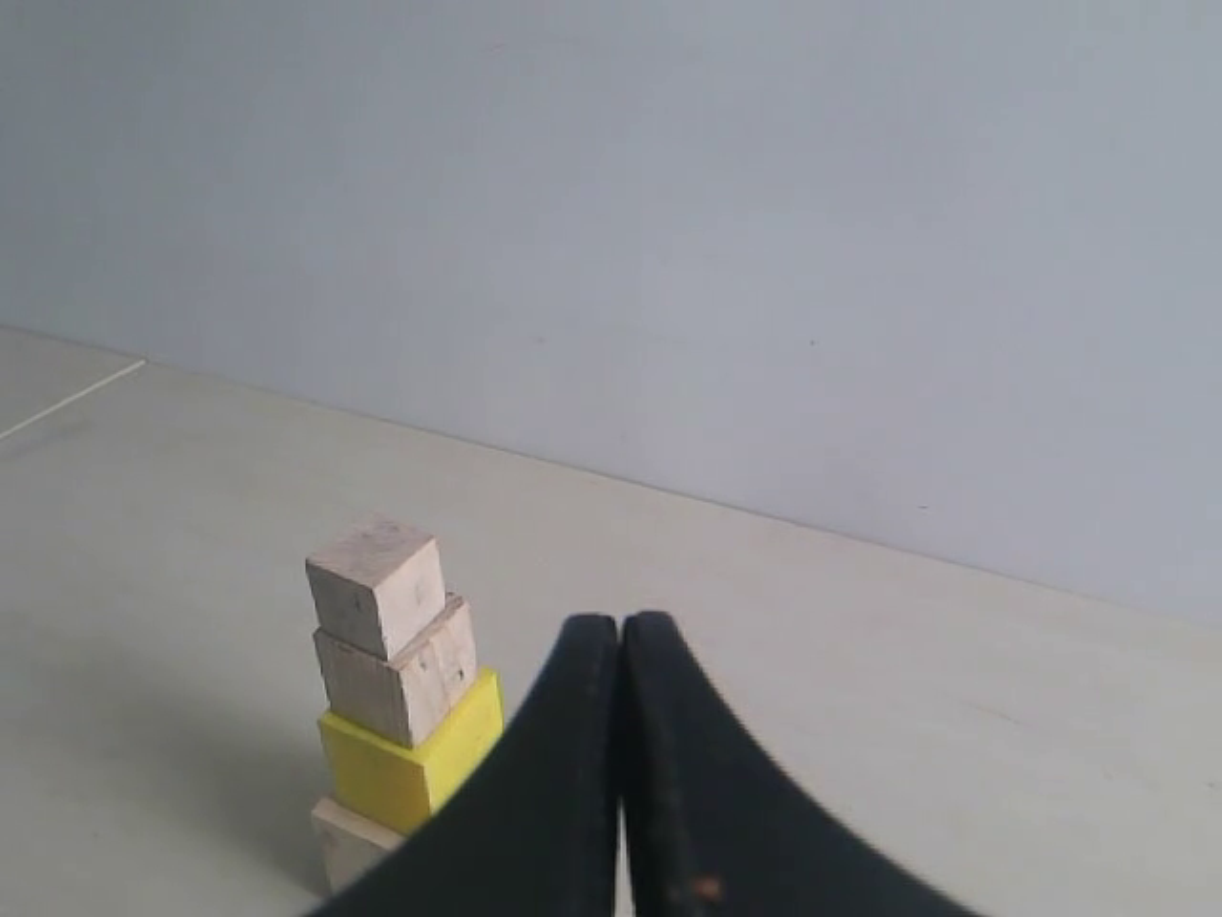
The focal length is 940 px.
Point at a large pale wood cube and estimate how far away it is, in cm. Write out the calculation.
Pixel: (375, 581)
Opposite edges: (325, 631), (428, 534)
Apparent span = √((428 - 325)² + (631 - 534)²) = 141 px
True span ≈ 6.0 cm
Distance = focal length · true span / apparent span = 940 · 6.0 / 141 = 40.0 cm
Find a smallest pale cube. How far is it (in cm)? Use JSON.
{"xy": [354, 841], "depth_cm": 45.4}
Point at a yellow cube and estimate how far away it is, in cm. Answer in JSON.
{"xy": [392, 784], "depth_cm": 42.9}
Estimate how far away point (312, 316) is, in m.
0.932
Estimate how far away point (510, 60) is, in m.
0.697
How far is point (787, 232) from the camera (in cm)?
66.2
